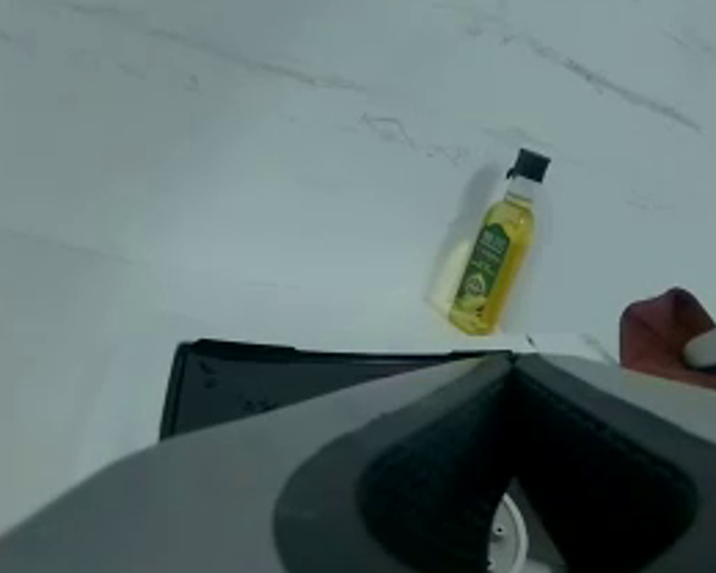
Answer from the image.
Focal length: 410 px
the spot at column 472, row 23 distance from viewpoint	32.9 cm.
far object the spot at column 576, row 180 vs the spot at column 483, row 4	The spot at column 576, row 180.
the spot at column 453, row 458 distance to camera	8.5 cm.
